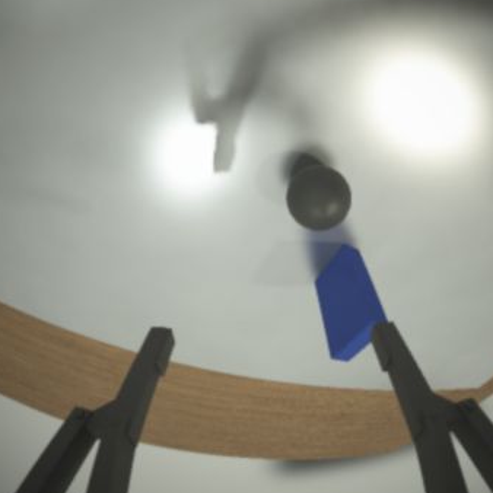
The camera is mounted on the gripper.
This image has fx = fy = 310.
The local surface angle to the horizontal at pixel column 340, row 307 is 90°.
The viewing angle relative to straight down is 39°.
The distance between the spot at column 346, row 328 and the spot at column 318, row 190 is 9.2 centimeters.
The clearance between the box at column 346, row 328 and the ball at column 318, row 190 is 3.8 centimeters.
